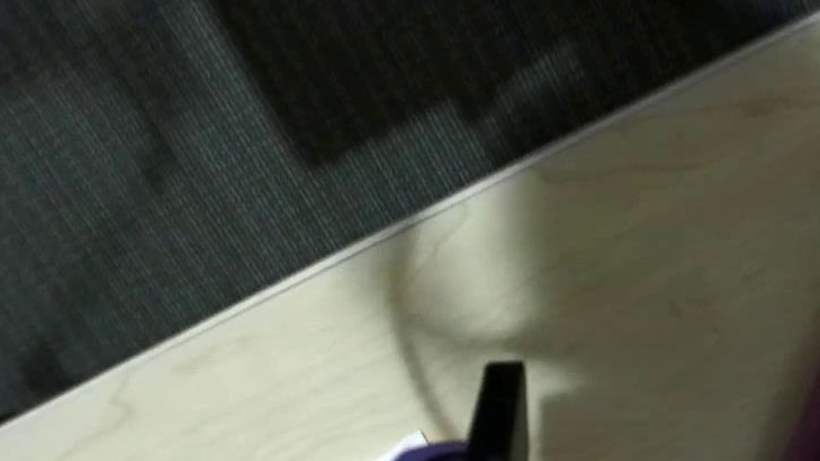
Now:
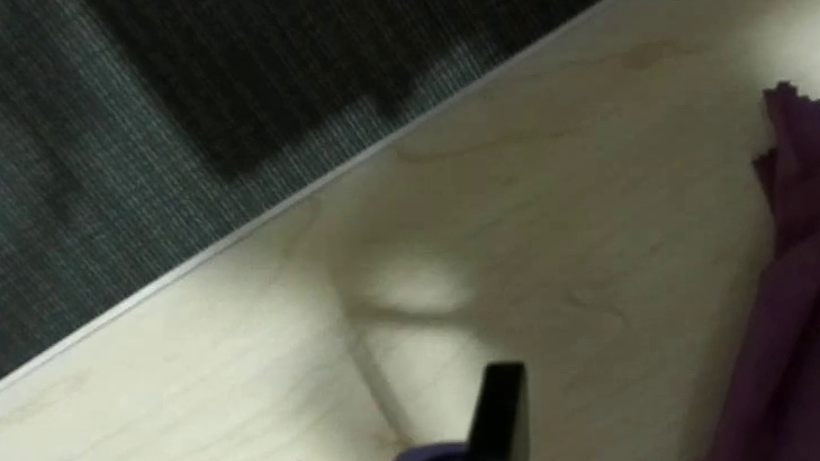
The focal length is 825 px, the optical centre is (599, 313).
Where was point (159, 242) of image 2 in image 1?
[242, 220]
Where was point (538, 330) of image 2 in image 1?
[642, 336]
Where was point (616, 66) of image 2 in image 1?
[739, 115]
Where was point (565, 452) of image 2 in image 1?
[653, 446]
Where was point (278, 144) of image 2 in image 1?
[362, 137]
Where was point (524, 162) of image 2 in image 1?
[649, 190]
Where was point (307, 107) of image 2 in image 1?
[393, 104]
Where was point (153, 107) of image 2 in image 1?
[251, 92]
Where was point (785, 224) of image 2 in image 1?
out of view
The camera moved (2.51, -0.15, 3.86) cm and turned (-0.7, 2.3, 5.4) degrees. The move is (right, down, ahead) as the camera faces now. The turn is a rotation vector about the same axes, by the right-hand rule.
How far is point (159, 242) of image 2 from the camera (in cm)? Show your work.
Match in image 1: (242, 220)
Lens distortion: small
With the camera's turn undone = (242, 220) rotated by (0.7, -2.3, -5.4) degrees = (194, 244)
Disparity in x = 194 - 159 = 35 px
Pixels from centre = 194 - 599 = -405 px
Depth = (focal length × move right - pixels from centre × move ahead) / disparity = (825 × 2.51 - (-405) × 3.86) / 35 = (2070.75 - (-1563.3)) / 35 = 3634.05 / 35 = 103.8 cm
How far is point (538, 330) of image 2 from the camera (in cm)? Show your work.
Match in image 1: (642, 336)
Lens distortion: small
With the camera's turn undone = (642, 336) rotated by (0.7, -2.3, -5.4) degrees = (610, 323)
Disparity in x = 610 - 538 = 72 px
Pixels from centre = 610 - 599 = 11 px
Depth = (focal length × move right - pixels from centre × move ahead) / disparity = (825 × 2.51 - 11 × 3.86) / 72 = (2070.75 - 42.46) / 72 = 2028.29 / 72 = 28.2 cm
